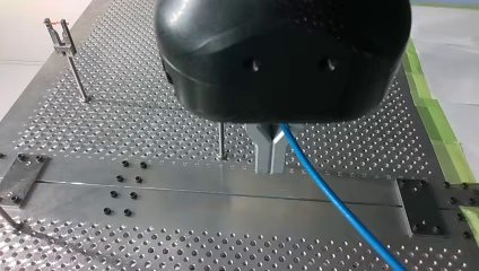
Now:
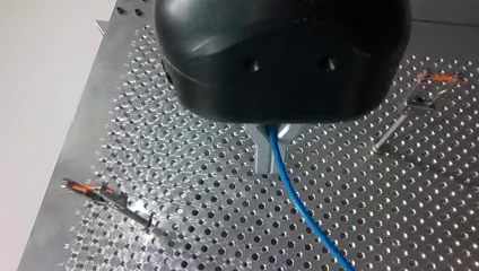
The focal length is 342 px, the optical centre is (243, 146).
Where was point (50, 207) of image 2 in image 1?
out of view
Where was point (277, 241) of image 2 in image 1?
out of view
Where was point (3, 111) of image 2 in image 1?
out of view
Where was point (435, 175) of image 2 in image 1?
out of view
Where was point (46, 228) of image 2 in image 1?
out of view
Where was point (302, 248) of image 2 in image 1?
out of view
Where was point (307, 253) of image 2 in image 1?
out of view
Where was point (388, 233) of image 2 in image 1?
out of view
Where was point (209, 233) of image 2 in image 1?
out of view
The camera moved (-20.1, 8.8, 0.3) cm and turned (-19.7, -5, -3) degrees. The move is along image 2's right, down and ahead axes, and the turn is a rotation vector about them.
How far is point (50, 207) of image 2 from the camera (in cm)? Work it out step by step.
In image 1: out of view, so can't triangulate
Depth: about 42.4 cm
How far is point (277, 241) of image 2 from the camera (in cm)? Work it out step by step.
In image 1: out of view, so can't triangulate
Depth: about 40.3 cm
